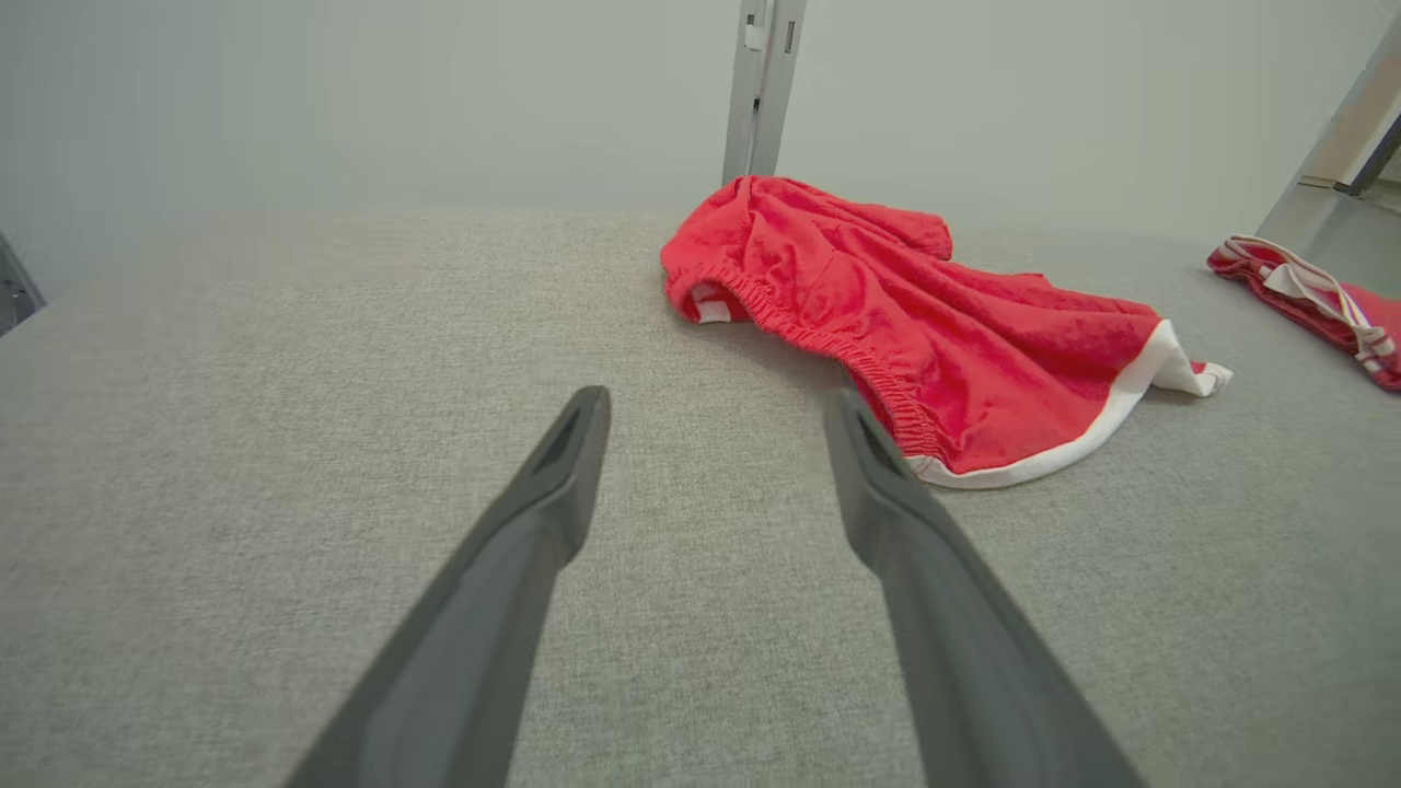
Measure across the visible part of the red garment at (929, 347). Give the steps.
True span ≈ 25.7 cm
Edges: (673, 237), (1115, 427)
Span in the image = √((1115 − 673)² + (427 − 237)²) = 481 px
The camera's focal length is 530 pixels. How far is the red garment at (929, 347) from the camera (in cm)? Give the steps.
Distance = focal length × true span ÷ span in the image = 530 × 25.7 ÷ 481 = 28.3 cm
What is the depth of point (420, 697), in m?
0.055
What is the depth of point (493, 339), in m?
0.273
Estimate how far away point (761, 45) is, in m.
0.664
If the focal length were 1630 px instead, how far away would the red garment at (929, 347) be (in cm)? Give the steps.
Distance = focal length × true span ÷ span in the image = 1630 × 25.7 ÷ 481 = 87.1 cm
